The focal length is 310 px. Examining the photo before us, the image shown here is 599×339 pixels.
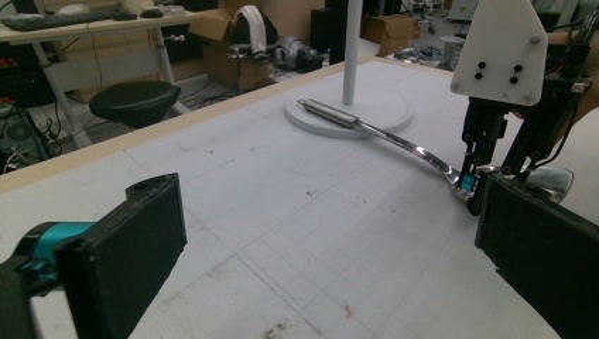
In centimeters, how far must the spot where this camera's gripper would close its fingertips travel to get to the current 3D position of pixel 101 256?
7.5

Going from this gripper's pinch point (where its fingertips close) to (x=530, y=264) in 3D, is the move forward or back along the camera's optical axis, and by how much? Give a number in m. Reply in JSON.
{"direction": "back", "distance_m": 0.044}

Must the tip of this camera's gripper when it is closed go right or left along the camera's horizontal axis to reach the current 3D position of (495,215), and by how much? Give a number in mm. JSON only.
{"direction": "right", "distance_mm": 42}

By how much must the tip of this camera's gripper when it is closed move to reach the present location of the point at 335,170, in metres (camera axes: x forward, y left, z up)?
(0.262, -0.034, 0.007)

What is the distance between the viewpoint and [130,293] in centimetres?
6.3

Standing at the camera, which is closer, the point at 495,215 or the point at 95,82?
the point at 495,215

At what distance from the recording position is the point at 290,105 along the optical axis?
1.686ft

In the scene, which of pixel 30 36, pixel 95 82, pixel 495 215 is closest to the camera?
pixel 495 215

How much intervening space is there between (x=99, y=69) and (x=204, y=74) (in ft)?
3.449

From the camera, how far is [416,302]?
0.742 feet

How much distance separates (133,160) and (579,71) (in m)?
0.453

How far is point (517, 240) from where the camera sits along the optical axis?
0.073 m

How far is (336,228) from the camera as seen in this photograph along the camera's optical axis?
29.2cm

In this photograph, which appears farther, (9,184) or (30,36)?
(30,36)

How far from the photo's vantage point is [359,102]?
0.519 metres

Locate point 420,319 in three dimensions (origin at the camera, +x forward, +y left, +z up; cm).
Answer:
(21.5, -8.5, -10.6)

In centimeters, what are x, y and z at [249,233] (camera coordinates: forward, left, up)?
(28.8, 4.7, -6.0)

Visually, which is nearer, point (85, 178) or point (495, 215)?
point (495, 215)

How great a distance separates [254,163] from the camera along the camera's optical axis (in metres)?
0.392

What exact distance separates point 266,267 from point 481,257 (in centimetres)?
18.3

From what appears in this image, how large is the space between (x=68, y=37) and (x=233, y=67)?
1.168 meters

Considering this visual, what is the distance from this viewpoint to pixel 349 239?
280 mm

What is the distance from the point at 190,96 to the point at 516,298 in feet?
7.983

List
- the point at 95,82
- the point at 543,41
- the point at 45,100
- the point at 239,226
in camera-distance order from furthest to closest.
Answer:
the point at 45,100 → the point at 95,82 → the point at 239,226 → the point at 543,41

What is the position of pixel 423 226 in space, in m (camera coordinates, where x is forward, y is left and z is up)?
(0.292, -0.118, -0.054)

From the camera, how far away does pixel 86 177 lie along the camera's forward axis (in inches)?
14.50

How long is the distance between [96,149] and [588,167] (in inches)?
25.43
